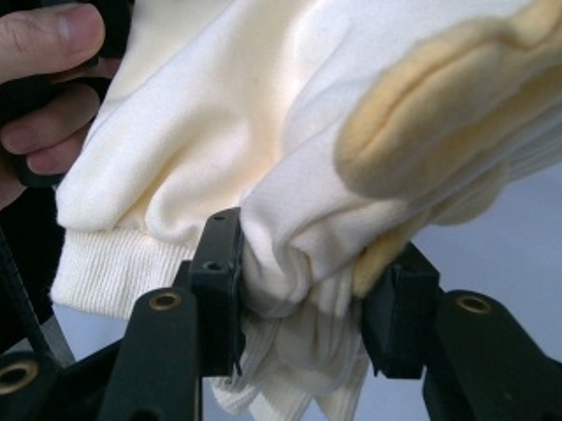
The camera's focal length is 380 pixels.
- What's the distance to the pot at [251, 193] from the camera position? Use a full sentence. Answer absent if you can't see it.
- absent
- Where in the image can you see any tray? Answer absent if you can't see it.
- absent
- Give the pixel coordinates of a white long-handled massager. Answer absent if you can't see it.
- absent
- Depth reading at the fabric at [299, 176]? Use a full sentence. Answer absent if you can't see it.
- The depth of the fabric at [299, 176] is 7.6 centimetres.
